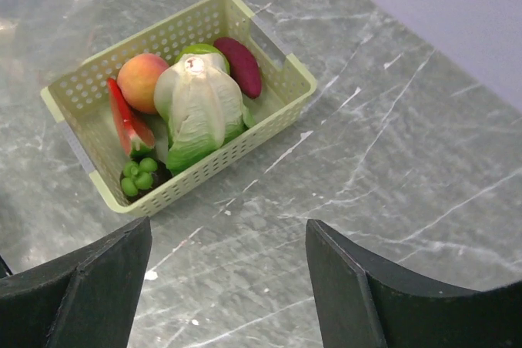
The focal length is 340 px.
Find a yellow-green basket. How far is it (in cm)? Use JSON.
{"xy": [215, 18], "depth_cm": 50.2}
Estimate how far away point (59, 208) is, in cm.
44.8
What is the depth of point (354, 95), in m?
0.52
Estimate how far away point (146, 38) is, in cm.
45.5
